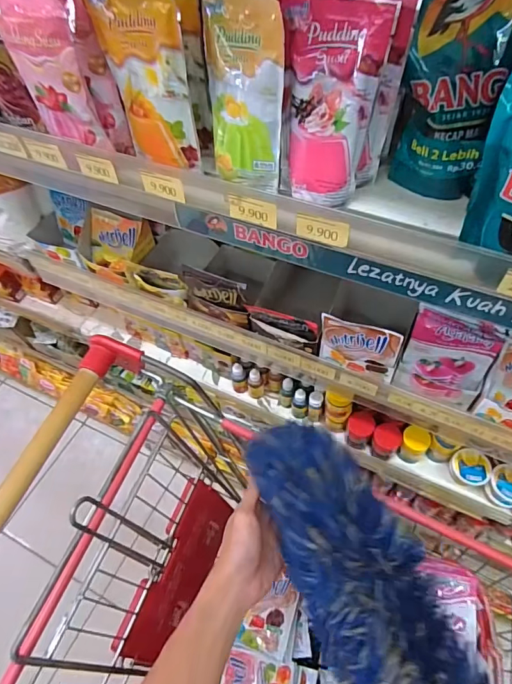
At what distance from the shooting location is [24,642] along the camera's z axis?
0.456 m

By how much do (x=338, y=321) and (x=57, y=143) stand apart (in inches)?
14.88

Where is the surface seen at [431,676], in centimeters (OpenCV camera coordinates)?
(15.2, 29.0, 38.2)

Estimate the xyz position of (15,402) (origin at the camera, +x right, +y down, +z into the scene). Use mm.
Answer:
(-904, 226, 1677)

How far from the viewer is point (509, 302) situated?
37.6cm

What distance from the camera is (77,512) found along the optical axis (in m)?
0.480

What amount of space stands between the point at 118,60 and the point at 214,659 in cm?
55.8

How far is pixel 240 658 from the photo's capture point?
61.5cm

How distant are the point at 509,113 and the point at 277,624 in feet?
2.130

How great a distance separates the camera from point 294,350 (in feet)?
1.992

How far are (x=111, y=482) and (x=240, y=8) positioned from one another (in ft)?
1.657

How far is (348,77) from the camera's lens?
36.4 cm

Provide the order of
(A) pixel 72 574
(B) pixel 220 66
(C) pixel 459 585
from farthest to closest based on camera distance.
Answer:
1. (C) pixel 459 585
2. (A) pixel 72 574
3. (B) pixel 220 66

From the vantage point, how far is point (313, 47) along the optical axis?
1.195ft

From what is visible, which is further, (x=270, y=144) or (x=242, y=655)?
(x=242, y=655)

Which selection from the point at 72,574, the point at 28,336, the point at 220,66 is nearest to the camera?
the point at 220,66

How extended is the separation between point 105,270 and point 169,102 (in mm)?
329

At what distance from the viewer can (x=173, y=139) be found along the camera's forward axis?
45.3 centimetres

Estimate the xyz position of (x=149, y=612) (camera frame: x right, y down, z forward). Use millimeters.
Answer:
(-150, 383, 631)

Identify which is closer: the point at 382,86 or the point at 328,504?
the point at 382,86

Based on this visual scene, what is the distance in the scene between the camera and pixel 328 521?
424mm

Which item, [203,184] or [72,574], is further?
[72,574]

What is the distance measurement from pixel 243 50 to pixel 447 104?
182 mm
